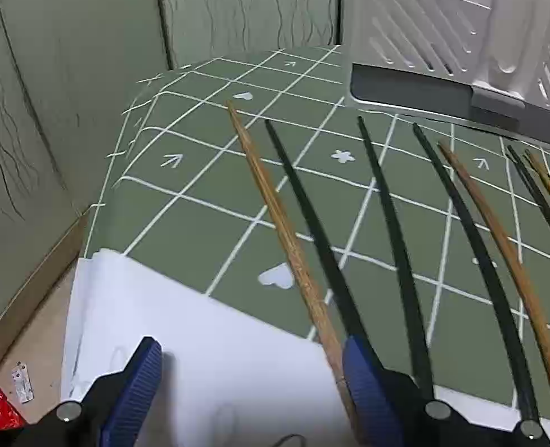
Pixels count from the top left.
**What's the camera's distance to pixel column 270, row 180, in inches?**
7.9 in.

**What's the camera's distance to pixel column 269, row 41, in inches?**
29.3 in.

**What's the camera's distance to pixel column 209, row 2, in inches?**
27.9 in.

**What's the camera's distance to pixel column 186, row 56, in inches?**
32.9 in.

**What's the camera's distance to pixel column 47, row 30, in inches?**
18.6 in.

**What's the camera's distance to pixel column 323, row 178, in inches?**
7.9 in.

